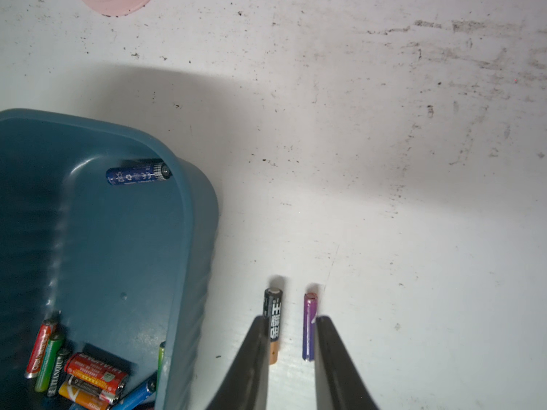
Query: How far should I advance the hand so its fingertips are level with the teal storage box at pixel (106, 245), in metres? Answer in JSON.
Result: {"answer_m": 0.102}
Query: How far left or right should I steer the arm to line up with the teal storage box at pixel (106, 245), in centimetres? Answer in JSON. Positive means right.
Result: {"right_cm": -15.3}
